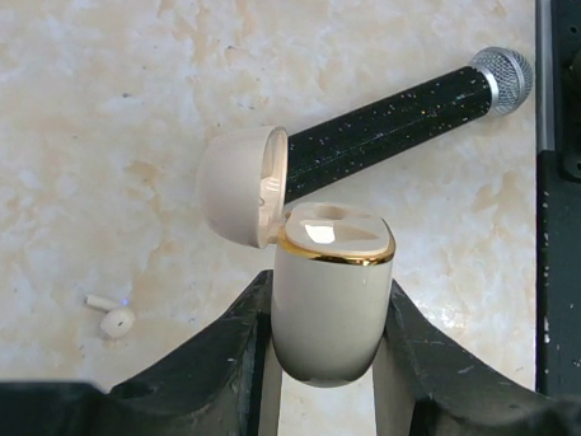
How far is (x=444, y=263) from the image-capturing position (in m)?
0.368

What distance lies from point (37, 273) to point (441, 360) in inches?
11.27

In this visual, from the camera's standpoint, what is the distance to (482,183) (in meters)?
0.399

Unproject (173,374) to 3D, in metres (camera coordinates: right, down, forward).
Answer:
(-0.017, 0.023, 0.083)

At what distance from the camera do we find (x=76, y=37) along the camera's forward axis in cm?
38.4

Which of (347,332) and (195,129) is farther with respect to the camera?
(195,129)

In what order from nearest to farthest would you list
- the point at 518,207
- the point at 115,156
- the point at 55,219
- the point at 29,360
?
the point at 29,360, the point at 55,219, the point at 115,156, the point at 518,207

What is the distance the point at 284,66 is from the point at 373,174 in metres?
0.105

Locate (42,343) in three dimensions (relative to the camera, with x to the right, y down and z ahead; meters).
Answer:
(-0.134, 0.068, 0.306)

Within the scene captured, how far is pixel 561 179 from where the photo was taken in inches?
16.16

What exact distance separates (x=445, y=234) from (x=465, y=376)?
309 millimetres

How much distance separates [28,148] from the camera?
0.347 meters

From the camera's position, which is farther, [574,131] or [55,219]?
[574,131]

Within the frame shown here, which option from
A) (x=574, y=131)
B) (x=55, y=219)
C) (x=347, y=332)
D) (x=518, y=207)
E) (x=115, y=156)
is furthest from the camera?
(x=574, y=131)

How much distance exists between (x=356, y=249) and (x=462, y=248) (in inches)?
11.83

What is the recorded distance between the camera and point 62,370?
0.993ft

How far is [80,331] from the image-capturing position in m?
0.312

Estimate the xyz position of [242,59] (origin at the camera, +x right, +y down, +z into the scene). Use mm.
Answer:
(-34, -115, 402)

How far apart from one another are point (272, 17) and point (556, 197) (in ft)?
0.841

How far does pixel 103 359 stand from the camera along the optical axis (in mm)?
308

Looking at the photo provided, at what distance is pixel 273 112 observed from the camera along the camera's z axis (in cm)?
38.9

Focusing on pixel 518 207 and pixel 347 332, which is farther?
pixel 518 207

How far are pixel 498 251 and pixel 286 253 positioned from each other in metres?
0.321
